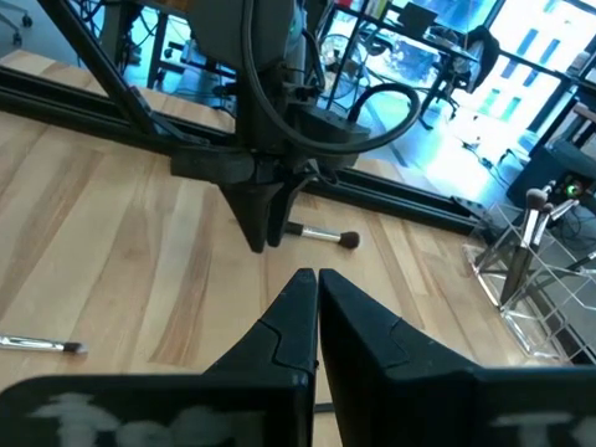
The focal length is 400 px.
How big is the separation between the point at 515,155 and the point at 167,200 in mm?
4077

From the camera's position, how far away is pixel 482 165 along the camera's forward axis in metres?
3.816

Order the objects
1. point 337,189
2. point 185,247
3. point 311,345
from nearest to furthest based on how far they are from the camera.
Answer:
point 311,345
point 185,247
point 337,189

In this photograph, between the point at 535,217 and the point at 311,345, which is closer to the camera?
the point at 311,345

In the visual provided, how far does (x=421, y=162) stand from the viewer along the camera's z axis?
3.247m

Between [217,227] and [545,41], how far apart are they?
177.04 inches

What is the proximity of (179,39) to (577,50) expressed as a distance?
3.526 metres

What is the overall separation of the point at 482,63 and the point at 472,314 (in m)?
4.161

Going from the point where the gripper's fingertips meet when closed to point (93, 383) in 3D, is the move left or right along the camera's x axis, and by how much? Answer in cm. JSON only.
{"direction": "left", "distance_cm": 2.5}

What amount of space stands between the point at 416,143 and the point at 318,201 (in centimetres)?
330.5

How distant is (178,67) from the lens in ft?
8.700

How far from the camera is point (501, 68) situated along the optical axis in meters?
3.917

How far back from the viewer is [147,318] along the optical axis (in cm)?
29.7

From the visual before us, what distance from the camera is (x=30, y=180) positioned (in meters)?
0.364

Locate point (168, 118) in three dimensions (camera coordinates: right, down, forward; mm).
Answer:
(-169, -136, 518)

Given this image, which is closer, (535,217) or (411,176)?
(535,217)

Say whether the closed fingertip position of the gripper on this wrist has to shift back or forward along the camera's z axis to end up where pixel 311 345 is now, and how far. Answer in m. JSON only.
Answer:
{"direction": "back", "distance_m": 0.043}

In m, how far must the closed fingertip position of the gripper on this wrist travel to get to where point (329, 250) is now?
0.343

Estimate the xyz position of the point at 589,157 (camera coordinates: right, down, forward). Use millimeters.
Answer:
(2231, -509, 3128)

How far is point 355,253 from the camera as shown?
46.3 cm

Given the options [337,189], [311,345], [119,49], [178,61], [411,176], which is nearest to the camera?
[311,345]

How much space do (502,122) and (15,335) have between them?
4515 millimetres

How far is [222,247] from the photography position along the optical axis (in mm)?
389

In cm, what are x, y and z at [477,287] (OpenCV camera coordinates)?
(21.8, 7.8, 49.8)

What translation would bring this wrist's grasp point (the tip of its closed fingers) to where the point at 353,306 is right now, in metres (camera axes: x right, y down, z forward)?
(0.004, -0.001, -0.028)

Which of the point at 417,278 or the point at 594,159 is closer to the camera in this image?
the point at 417,278

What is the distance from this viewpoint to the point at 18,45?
234.6cm
